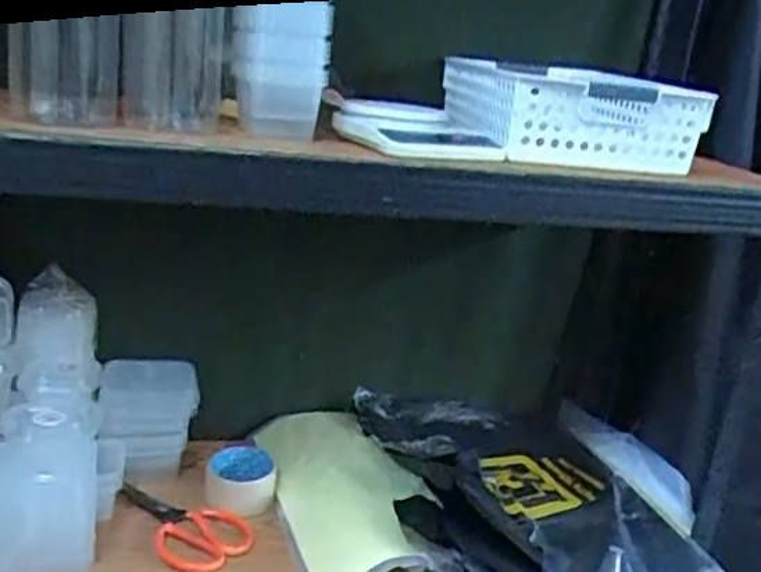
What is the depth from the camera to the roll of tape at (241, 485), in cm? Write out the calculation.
Opposite edges: (204, 480), (276, 480)
Real span parallel to the image plane: about 8.8 cm
Apparent span = 276 - 204 = 72 px
Focal length: about 770 px
Depth = focal length * real span / apparent span = 770 * 8.8 / 72 = 94.1 cm
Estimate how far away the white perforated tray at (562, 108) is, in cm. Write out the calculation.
Opposite edges: (444, 103), (709, 129)
Real span parallel to the image plane: about 29.9 cm
Apparent span = sqrt((709 - 444)^2 + (129 - 103)^2) = 266 px
Depth = focal length * real span / apparent span = 770 * 29.9 / 266 = 86.6 cm
